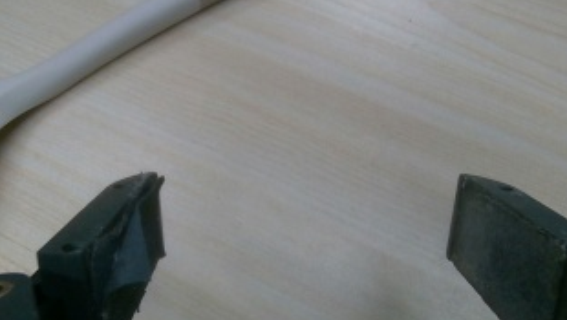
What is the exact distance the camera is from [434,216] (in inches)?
5.53

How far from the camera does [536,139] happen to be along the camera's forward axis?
160 millimetres

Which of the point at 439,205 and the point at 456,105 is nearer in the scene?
the point at 439,205

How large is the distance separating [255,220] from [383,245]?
0.143ft

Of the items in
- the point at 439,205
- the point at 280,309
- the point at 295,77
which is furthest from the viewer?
the point at 295,77

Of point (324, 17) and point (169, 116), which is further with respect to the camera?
point (324, 17)

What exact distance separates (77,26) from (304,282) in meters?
0.141

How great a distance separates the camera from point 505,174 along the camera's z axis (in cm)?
15.2

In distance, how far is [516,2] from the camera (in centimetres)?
19.7

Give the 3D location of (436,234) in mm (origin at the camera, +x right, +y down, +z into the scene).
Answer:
(52, 26, 137)

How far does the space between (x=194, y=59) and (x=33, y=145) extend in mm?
69

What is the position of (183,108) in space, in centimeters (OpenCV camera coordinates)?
(-3.8, -2.0, 15.2)

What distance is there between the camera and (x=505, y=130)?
0.160 m

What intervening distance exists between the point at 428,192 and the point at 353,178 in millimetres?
27

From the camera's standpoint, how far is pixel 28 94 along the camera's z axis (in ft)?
0.483

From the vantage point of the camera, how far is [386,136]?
6.07 inches

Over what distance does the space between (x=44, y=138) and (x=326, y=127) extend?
0.104m

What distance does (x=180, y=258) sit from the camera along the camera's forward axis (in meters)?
0.126

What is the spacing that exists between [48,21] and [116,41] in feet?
0.109

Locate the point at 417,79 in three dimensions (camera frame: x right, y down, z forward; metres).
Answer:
(0.056, -0.034, 0.169)

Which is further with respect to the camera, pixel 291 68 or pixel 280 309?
pixel 291 68

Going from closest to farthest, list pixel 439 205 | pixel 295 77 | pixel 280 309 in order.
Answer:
pixel 280 309
pixel 439 205
pixel 295 77

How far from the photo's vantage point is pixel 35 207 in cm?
12.9
